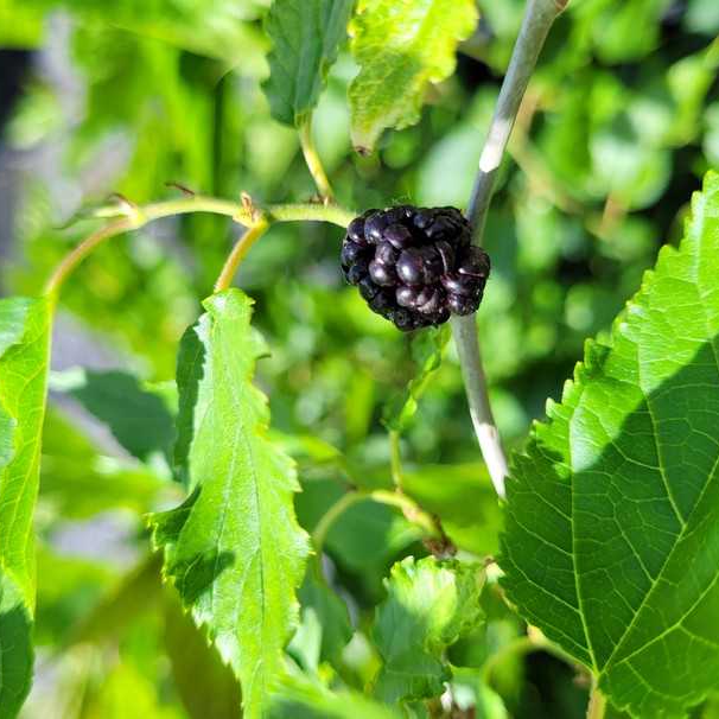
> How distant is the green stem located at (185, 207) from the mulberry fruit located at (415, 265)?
approx. 2.7 centimetres
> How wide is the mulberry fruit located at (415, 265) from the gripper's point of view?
approx. 1.3 centimetres
